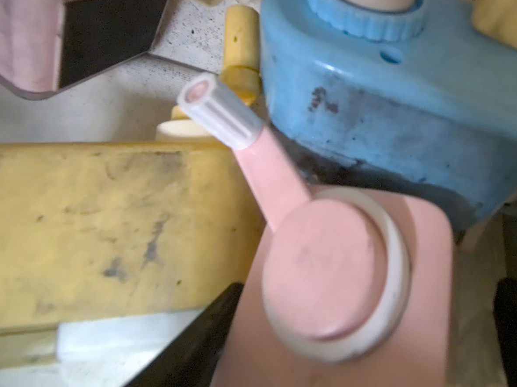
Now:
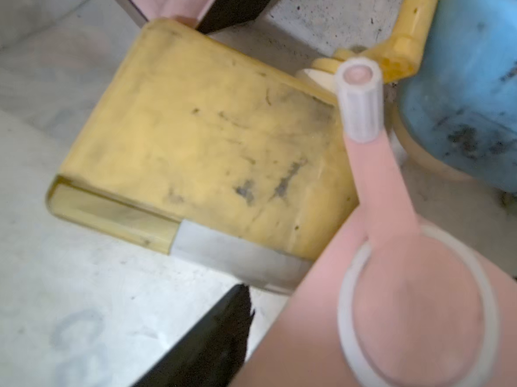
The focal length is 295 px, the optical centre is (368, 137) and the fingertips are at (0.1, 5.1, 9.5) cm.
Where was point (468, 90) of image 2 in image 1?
[289, 120]
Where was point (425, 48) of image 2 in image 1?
[259, 73]
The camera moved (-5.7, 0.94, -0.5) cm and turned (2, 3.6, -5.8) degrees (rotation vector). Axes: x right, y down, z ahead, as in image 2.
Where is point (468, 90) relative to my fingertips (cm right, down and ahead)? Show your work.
In image 1: (289, 120)
Lens distortion: small
Without the rotation = (289, 120) rotated by (-2, -3.6, 5.8) degrees = (271, 121)
Parallax in x = 271 - 468 = -197 px
Pixels from centre = 271 - 368 = -97 px
Depth = (focal length * move right - pixels from centre * move ahead) / parallax = (295 * (-5.7) - (-97) * (-0.5)) / (-197) = (-1681.5 - 48.5) / (-197) = -1730 / (-197) = 8.8 cm
Right of the camera = (x - centre x) * depth / focal length = (468 - 368) * 8.8 / 295 = 3.0 cm
Down from the camera = (y - centre y) * depth / focal length = (90 - 137) * 8.8 / 295 = -1.4 cm
From the fingertips = (right, down, depth) - fingertips = (3.0, -1.4, 8.8) - (0.1, 5.1, 9.5) = (2.9, -6.5, -0.7) cm
Would the fingertips close on that exact spot? no
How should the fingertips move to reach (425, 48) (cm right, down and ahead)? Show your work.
In image 1: (259, 73)
Lens distortion: small
Without the rotation = (259, 73) rotated by (-2, -3.6, 5.8) degrees = (245, 70)
Parallax in x = 245 - 425 = -180 px
Pixels from centre = 245 - 368 = -123 px
Depth = (focal length * move right - pixels from centre * move ahead) / parallax = (295 * (-5.7) - (-123) * (-0.5)) / (-180) = (-1681.5 - 61.5) / (-180) = -1743 / (-180) = 9.7 cm
Right of the camera: about 1.9 cm
Down from the camera: about -2.7 cm
From the fingertips = (right, down, depth) - fingertips = (1.9, -2.7, 9.7) - (0.1, 5.1, 9.5) = (1.8, -7.8, 0.2) cm
Would the fingertips close on that exact spot? no
